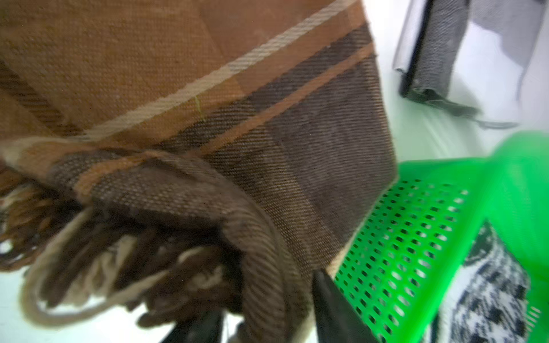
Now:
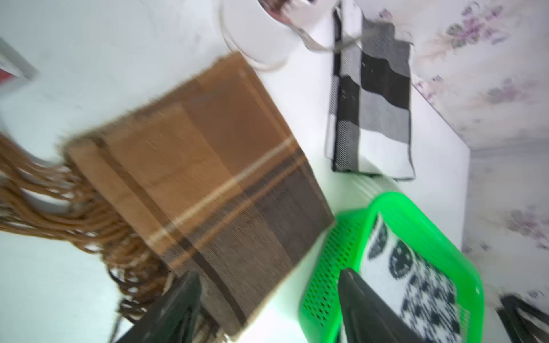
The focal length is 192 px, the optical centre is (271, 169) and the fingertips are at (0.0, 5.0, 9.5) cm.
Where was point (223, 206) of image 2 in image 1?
[203, 122]
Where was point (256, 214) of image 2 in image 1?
[267, 146]
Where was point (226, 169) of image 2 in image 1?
[211, 41]
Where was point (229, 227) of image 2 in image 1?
[212, 162]
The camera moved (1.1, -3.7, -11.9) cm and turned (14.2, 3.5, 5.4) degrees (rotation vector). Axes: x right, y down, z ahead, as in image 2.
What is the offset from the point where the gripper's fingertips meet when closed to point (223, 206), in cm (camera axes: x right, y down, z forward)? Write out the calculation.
In image 1: (203, 122)
Lens distortion: small
Without the rotation = (203, 122) rotated by (-14.2, -3.5, -5.4) degrees = (189, 177)
Disparity in x = 189 − 223 = -34 px
Pixels from centre = 189 − 271 = -82 px
Depth = (focal length × move right − pixels from centre × move ahead) / disparity = (192 × 1.1 − (-82) × (-11.9)) / (-34) = (211.2 − 975.8) / (-34) = -764.6 / (-34) = 22.5 cm
Right of the camera ≈ -5.7 cm
Down from the camera ≈ 4.1 cm
Offset = (right, down, depth) − fingertips = (-5.7, 4.1, 22.5) − (0.0, 5.0, 9.5) = (-5.7, -0.9, 13.0) cm
Between the fingers? no
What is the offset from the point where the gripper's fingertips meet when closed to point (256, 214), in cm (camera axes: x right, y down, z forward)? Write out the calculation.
In image 1: (267, 146)
Lens distortion: small, but non-square pixels can throw off triangulation
Depth ≈ 24.8 cm
Right of the camera ≈ -2.1 cm
Down from the camera ≈ 5.5 cm
Offset = (right, down, depth) − fingertips = (-2.1, 5.5, 24.8) − (0.0, 5.0, 9.5) = (-2.1, 0.5, 15.3) cm
Between the fingers? no
